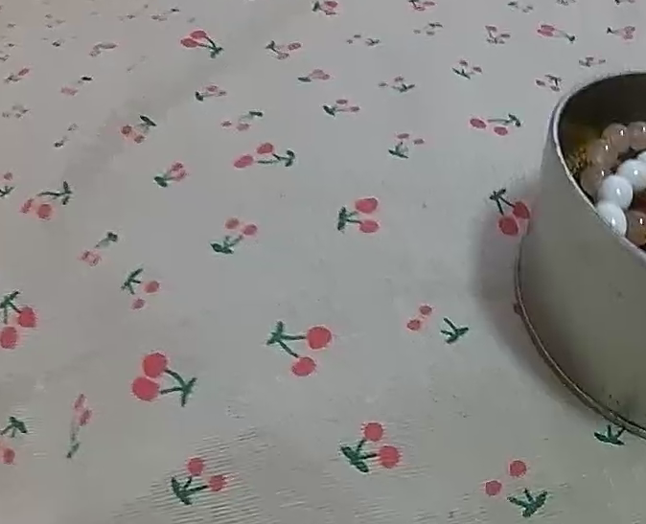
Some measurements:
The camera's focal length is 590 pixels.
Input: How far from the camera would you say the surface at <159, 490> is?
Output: About 12.7 cm
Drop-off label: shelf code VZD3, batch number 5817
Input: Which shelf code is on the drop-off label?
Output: The shelf code on the label is VZD3.
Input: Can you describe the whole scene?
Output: A pale cloth with a scattered pattern of red cherries and green leaves fills most of the view. At the right edge, partly cut off, stands a round, open metal container with white and pinkish-brown beads inside.
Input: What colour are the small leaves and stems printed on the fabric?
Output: The printed leaves and stems are green.
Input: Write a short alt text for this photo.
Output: A round metal container holding beads sits at the right edge of a pale cloth printed with small red cherries.
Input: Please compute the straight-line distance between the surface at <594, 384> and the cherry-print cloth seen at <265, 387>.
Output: About 7.7 cm
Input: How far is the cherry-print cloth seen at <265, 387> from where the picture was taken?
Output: About 13.7 cm
